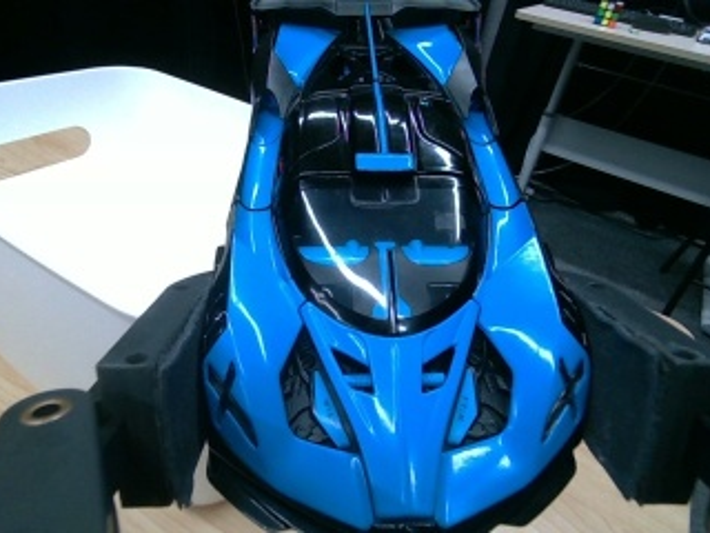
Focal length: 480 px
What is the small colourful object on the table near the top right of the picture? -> It looks like a puzzle cube with coloured squares.
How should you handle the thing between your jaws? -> Grip it gently and evenly by the sides of its body, keeping clear of the thin rear wing and fin so that nothing snaps or gets scratched.
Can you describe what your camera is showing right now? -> A glossy blue and black model sports car is between your dark gripper jaws, with a white bin on a wooden surface to the left and a white table in the dark background.
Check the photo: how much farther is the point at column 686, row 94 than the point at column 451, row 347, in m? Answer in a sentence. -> The camera's distance to the point at column 686, row 94 is greater than its distance to the point at column 451, row 347 by 1.506 m.
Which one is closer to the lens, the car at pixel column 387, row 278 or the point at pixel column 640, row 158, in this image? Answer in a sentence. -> In the comparison between the car at pixel column 387, row 278 and the point at pixel column 640, row 158, the closer to the camera is the car.
